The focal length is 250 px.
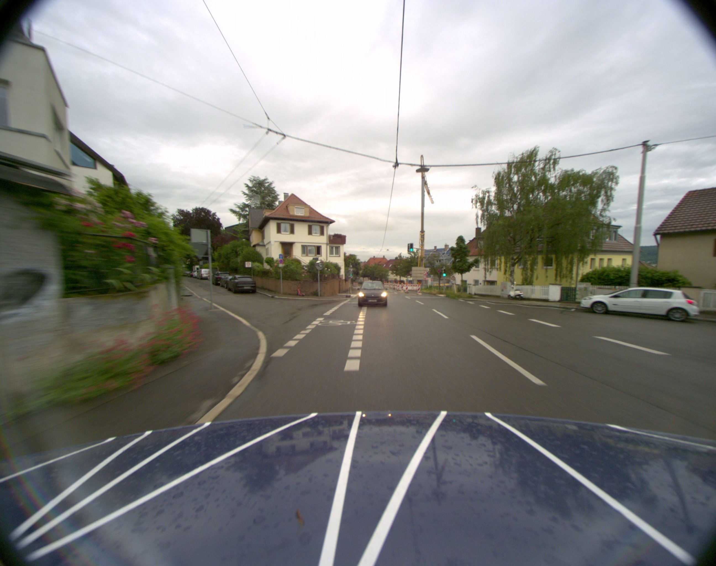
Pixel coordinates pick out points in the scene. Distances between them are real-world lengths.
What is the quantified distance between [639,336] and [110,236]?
13.2m

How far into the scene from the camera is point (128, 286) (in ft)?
14.9

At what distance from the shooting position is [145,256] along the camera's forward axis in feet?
19.1

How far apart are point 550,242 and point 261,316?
80.6 ft

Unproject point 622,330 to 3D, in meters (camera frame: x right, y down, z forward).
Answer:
(8.52, 1.45, 8.15)

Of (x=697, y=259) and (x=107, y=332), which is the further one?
(x=697, y=259)

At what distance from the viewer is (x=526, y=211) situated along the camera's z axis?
67.5ft

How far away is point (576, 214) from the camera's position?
1801 centimetres

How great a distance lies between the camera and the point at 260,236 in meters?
39.9

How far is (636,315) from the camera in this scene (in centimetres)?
1306

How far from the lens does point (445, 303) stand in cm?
1631

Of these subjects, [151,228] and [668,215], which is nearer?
[151,228]

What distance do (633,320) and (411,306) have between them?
9612 mm

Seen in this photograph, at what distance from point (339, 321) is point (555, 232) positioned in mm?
19381

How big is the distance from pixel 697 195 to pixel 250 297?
110ft

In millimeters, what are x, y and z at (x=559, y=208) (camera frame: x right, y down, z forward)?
(17125, -6581, 21548)

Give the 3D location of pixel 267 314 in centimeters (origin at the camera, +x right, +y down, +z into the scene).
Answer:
(-438, 137, 1194)

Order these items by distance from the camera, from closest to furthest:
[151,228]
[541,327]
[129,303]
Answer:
[129,303]
[151,228]
[541,327]

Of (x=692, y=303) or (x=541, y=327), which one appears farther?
(x=692, y=303)

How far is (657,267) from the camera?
1699 cm

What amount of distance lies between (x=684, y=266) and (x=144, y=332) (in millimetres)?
27162

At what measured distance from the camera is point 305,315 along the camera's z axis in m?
11.5

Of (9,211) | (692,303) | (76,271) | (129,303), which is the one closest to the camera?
(9,211)
